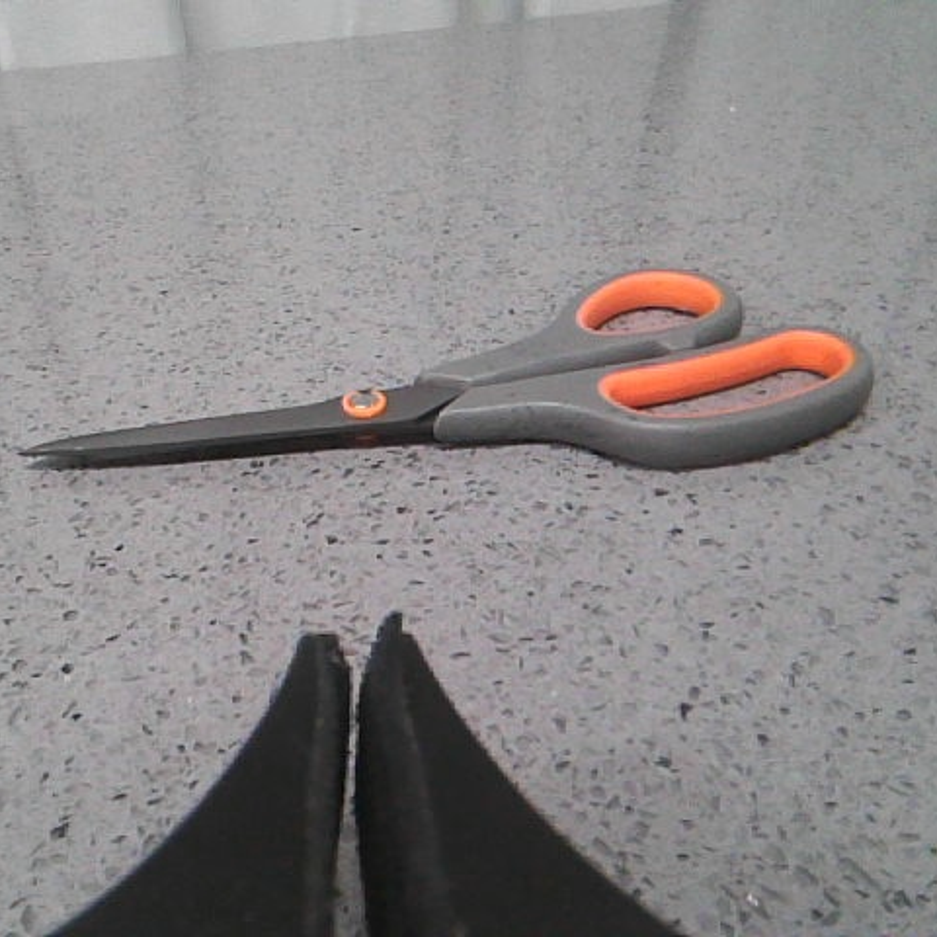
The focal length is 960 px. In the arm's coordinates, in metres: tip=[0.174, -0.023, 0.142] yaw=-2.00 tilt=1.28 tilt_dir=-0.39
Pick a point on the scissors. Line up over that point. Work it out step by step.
Scissors: pixel (512, 391)
Where the gripper would land: (384, 887)
Gap right in the picture ≈ 0.034 m
Gap up in the picture ≈ 0.117 m
Picture right, in the arm's axes = (cos(yaw), sin(yaw)) = (cos(-2.00), sin(-2.00)) = (-0.416, -0.909)
Picture up, in the arm's axes = (-sin(yaw), cos(yaw)) = (0.909, -0.416)
Move = gap right * picture right + gap up * picture up = 0.034 * (-0.416, -0.909) + 0.117 * (0.909, -0.416) = (0.092, -0.080) m
New position = tip + move = (0.174, -0.023) + (0.092, -0.080) = (0.266, -0.103) m
Length of the move = sqrt(0.092^2 + (-0.080)^2) = 0.122 m
Lined up before the move (within 0.02 m)? 0.122 >= 0.02, so no
